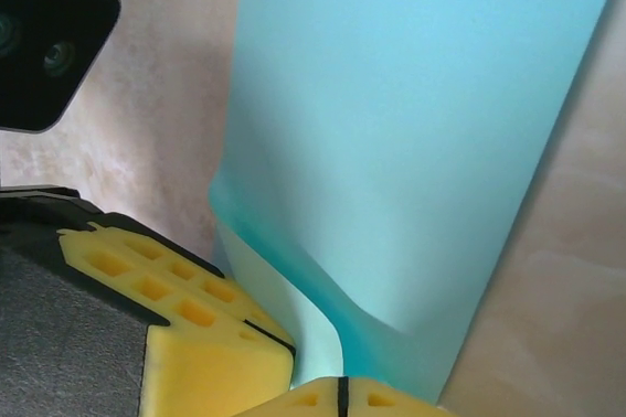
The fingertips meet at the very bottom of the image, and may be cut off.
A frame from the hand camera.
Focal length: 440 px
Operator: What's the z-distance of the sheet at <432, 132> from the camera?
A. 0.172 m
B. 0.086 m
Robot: B
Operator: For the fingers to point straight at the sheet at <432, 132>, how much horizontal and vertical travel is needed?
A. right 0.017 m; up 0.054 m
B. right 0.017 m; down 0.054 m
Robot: A
